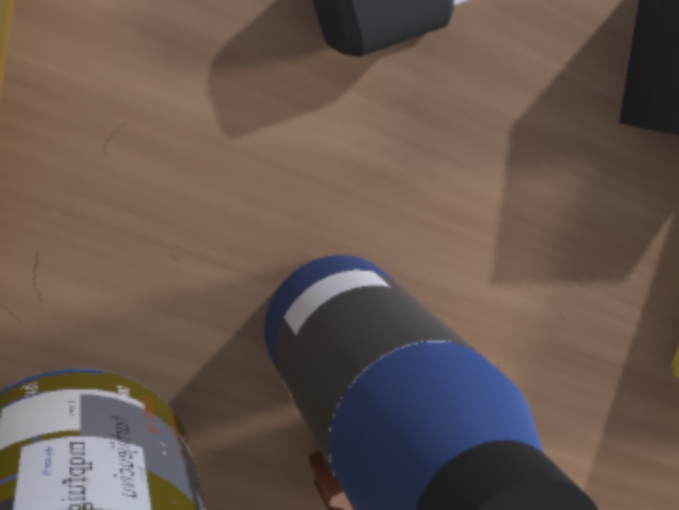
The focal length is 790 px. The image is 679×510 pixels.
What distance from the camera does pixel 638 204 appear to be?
0.254 m

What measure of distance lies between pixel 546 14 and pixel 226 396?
0.468ft

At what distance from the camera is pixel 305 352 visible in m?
0.192

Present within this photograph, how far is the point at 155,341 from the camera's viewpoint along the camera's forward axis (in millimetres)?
219

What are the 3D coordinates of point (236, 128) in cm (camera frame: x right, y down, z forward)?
(-2.7, -3.3, 20.8)

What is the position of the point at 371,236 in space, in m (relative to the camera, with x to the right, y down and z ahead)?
(0.009, -0.005, 0.229)

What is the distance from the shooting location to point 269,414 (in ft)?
0.774

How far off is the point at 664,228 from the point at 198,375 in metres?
0.155

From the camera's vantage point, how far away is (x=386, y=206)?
0.228m

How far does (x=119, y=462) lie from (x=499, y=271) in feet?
0.420

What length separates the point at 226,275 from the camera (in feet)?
0.720

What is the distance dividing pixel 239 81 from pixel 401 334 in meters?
0.080

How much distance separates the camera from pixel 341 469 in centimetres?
16.2

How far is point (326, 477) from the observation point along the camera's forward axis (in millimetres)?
232
